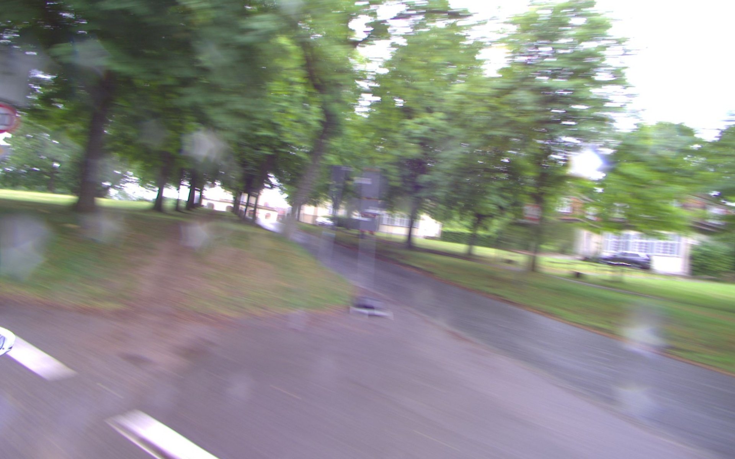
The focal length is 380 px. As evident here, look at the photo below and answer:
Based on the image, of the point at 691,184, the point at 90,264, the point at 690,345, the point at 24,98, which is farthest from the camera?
the point at 691,184

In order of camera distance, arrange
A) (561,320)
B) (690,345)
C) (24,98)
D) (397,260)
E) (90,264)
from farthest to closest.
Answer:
(397,260) → (561,320) → (690,345) → (24,98) → (90,264)

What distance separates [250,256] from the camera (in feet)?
28.0

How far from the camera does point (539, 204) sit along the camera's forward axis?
1535 centimetres

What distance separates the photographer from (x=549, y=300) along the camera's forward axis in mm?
12218

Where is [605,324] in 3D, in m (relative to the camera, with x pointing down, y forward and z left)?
(2.15, 9.97, -6.22)

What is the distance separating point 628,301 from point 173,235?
479 inches

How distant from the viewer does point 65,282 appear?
607 cm

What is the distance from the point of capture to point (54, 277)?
6135 millimetres

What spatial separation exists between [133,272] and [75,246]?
155cm

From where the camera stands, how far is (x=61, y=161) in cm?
7850

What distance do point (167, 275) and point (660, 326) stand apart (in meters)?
11.2

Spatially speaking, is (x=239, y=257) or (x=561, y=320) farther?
(x=561, y=320)

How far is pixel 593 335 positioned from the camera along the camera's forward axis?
882cm

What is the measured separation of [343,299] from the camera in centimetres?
862

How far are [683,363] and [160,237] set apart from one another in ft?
36.2

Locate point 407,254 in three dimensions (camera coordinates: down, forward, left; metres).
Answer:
(0.82, 21.70, -2.21)

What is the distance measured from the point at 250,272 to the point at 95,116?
17.9 ft

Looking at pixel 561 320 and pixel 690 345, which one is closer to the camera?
pixel 690 345

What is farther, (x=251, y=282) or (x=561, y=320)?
(x=561, y=320)

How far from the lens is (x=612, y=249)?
128 ft

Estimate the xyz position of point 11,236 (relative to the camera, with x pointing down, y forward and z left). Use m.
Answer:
(-0.06, 7.21, 6.83)

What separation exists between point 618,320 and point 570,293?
210 centimetres
